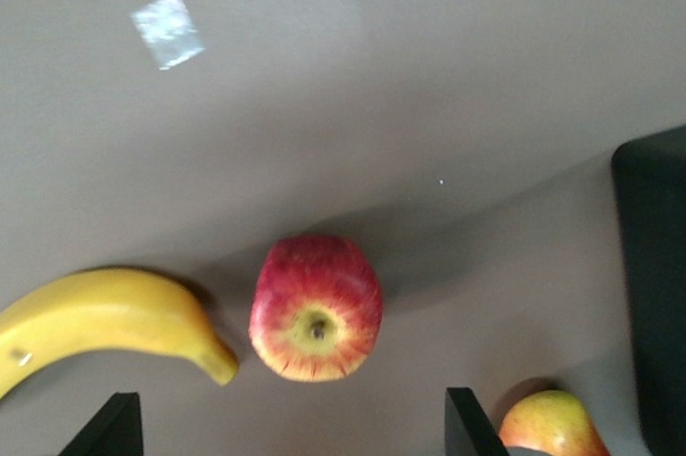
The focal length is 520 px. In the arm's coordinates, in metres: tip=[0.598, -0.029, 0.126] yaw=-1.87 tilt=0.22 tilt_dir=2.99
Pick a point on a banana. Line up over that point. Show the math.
Banana: at (108, 308)
Where the gripper would land: (300, 297)
Offset right in the image ≈ -0.098 m
Offset up in the image ≈ -0.017 m
Image right, in the arm's axes = (cos(yaw), sin(yaw)) = (cos(-1.87), sin(-1.87)) = (-0.295, -0.956)
Image up, in the arm's axes = (-sin(yaw), cos(yaw)) = (0.956, -0.295)
Move = offset right * image right + offset up * image up = -0.098 * (-0.295, -0.956) + (-0.017) * (0.956, -0.295) = (0.013, 0.099) m
New position = tip + move = (0.598, -0.029) + (0.013, 0.099) = (0.611, 0.070) m
Distance to move = sqrt(0.013^2 + 0.099^2) = 0.100 m
Lined up to begin with (within 0.02 m)? 0.100 >= 0.02, so no
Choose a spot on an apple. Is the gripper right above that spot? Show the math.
Apple: at (317, 308)
Where the gripper would land: (300, 297)
Offset right in the image ≈ 0.007 m
Offset up in the image ≈ -0.006 m
Image right, in the arm's axes = (cos(yaw), sin(yaw)) = (cos(-1.87), sin(-1.87)) = (-0.295, -0.956)
Image up, in the arm's axes = (-sin(yaw), cos(yaw)) = (0.956, -0.295)
Move = offset right * image right + offset up * image up = 0.007 * (-0.295, -0.956) + (-0.006) * (0.956, -0.295) = (-0.008, -0.005) m
New position = tip + move = (0.598, -0.029) + (-0.008, -0.005) = (0.590, -0.034) m
Distance to move = sqrt((-0.008)^2 + (-0.005)^2) = 0.009 m
Lined up (within 0.02 m)? 0.009 < 0.02, so yes
